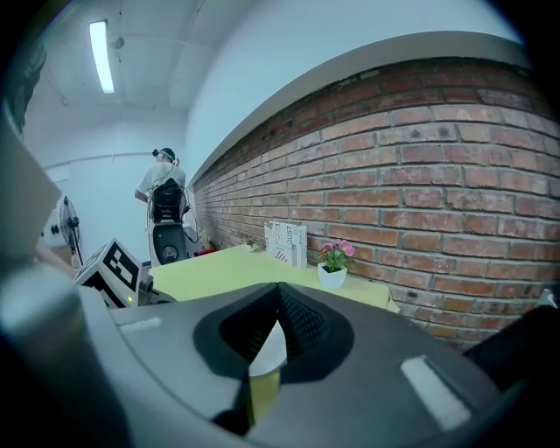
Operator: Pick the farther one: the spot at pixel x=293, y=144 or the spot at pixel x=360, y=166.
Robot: spot at pixel x=293, y=144
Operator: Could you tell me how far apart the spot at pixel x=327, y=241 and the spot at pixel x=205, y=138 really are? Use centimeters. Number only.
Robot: 130.2
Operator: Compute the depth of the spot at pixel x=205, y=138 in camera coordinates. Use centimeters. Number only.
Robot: 99.1
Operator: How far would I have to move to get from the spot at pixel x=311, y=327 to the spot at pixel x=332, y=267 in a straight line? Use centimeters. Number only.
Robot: 33.4
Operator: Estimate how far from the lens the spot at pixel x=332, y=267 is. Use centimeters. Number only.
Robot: 36.5
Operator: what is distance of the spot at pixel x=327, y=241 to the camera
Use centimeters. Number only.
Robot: 47.8
